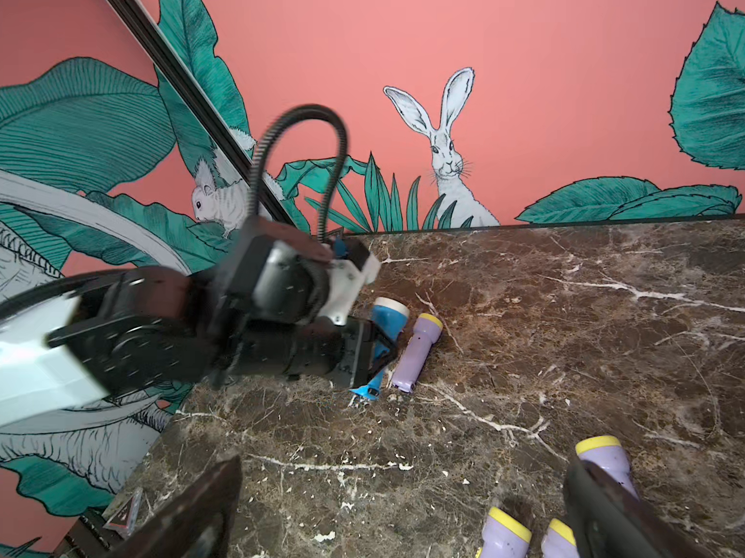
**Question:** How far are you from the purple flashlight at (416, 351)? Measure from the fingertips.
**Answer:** 429 mm

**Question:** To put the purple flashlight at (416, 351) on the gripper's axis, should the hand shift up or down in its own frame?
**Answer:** down

